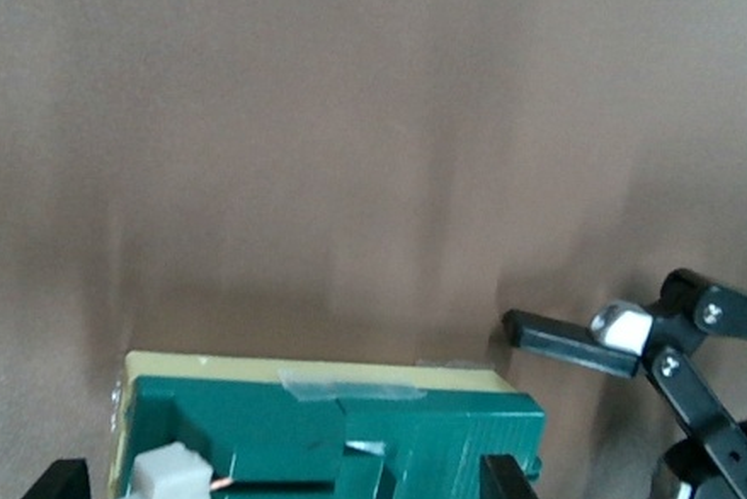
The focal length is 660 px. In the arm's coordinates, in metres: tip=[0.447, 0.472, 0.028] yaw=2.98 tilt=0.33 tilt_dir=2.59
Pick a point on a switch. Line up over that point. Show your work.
Switch: at (363, 472)
Going straight down, the gripper lands at: (287, 467)
Gap right in the picture: about 0.020 m
Gap up in the picture: about -0.007 m
Picture right, in the arm's axes = (cos(yaw), sin(yaw)) = (cos(2.98), sin(2.98)) = (-0.987, 0.161)
Picture up, in the arm's axes = (-sin(yaw), cos(yaw)) = (-0.161, -0.987)
Move = gap right * picture right + gap up * picture up = 0.020 * (-0.987, 0.161) + (-0.007) * (-0.161, -0.987) = (-0.019, 0.010) m
New position = tip + move = (0.447, 0.472) + (-0.019, 0.010) = (0.428, 0.482) m
Distance to move = sqrt((-0.019)^2 + 0.010^2) = 0.021 m
Lined up before moving (within 0.02 m)? 0.021 >= 0.02, so no
